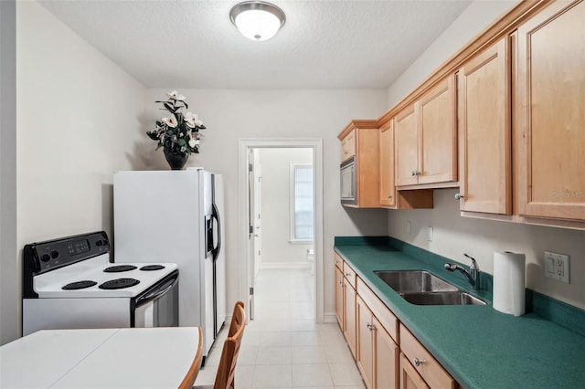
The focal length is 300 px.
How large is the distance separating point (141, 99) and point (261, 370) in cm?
285

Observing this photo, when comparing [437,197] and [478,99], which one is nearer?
[478,99]

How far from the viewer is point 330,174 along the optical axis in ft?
10.9

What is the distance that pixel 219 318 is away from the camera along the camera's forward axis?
2.99 meters

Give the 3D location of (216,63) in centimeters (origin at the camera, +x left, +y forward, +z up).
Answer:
(67, 265, 116)

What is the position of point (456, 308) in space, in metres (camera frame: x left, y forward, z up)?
(-0.78, 1.42, -0.54)

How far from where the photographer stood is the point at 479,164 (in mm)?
1276

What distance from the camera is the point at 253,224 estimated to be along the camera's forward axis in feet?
12.8

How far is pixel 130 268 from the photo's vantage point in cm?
226

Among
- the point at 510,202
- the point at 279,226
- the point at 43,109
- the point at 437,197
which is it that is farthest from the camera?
the point at 279,226

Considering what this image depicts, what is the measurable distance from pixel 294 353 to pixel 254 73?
8.56 ft

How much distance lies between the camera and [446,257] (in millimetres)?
2154

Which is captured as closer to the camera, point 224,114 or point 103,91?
point 103,91

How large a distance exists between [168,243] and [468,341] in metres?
2.16

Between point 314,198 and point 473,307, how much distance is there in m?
2.04

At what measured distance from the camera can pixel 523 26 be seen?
1042mm

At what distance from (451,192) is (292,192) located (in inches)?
147

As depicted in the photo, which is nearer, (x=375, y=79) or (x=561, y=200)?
(x=561, y=200)

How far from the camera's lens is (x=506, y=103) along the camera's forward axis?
3.63 feet

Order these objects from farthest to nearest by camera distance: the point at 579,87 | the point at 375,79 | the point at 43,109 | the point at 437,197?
the point at 375,79
the point at 437,197
the point at 43,109
the point at 579,87

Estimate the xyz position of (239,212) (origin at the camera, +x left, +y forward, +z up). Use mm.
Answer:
(575, 3285, -195)

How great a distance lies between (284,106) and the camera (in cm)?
331

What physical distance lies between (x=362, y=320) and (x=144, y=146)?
2.72m
